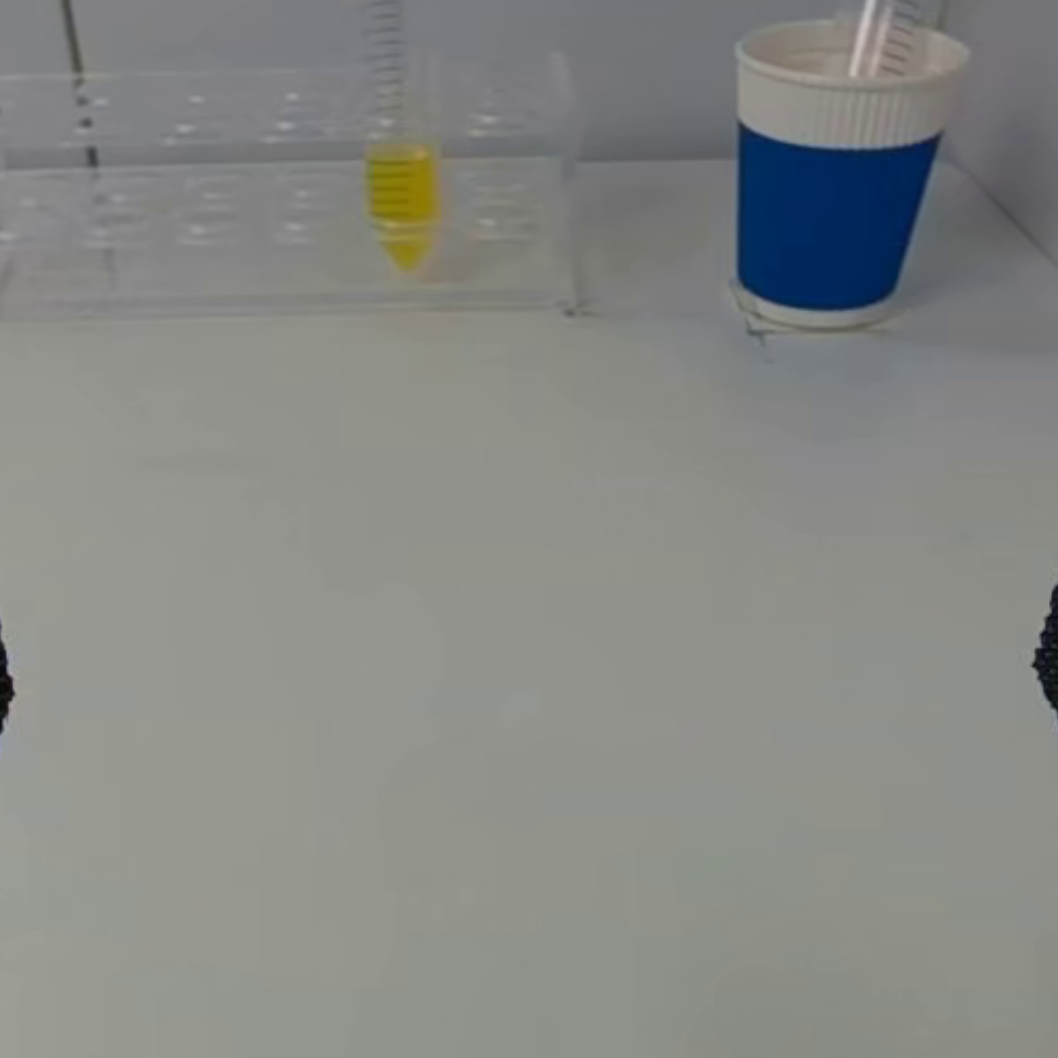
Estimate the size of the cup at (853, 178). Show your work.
Physical size ≈ 8.7 cm
Endpoints: (853, 77), (853, 326)
Size in pixels = 326 - 77 = 249 px
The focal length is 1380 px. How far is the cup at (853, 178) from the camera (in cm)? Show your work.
Distance = focal length × physical size / size in pixels = 1380 × 8.7 / 249 = 48.2 cm
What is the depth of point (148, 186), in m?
0.637
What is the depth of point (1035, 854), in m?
0.290
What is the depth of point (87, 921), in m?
0.281
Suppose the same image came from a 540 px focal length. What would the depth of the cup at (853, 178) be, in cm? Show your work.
Distance = focal length × physical size / size in pixels = 540 × 8.7 / 249 = 18.9 cm
